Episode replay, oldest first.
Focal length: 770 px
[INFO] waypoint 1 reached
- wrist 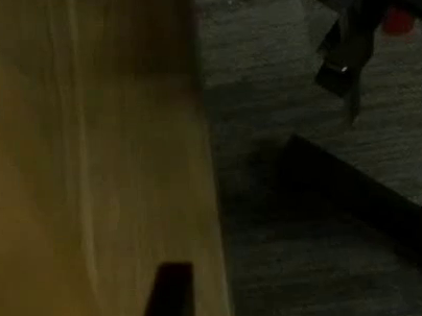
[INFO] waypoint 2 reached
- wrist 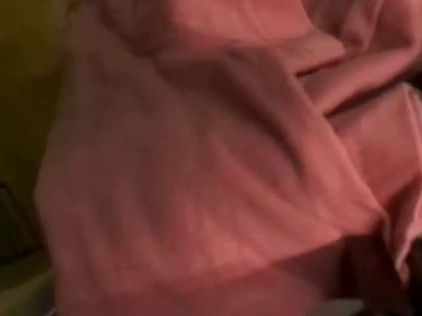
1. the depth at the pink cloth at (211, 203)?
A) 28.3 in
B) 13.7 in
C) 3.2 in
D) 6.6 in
D
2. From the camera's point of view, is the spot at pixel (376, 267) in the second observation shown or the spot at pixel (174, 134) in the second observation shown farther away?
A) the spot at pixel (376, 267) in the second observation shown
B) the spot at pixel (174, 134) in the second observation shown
B
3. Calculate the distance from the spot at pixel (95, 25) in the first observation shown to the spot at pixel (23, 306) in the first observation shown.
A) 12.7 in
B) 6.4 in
A
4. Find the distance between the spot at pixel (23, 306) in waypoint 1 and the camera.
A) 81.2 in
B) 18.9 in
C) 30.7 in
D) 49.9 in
B
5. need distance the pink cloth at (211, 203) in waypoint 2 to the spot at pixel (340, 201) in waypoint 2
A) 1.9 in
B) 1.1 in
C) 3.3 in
B
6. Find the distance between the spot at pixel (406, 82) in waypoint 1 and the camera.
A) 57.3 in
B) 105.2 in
A
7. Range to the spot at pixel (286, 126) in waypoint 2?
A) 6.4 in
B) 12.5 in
A
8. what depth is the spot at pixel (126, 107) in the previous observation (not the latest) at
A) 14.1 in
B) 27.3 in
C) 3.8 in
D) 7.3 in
B
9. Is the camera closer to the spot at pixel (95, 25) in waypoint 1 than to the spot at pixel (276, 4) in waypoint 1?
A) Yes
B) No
A
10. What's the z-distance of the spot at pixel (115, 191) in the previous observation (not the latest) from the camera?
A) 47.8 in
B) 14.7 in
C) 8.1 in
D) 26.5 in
D
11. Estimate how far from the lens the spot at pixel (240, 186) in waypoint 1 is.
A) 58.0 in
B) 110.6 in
A
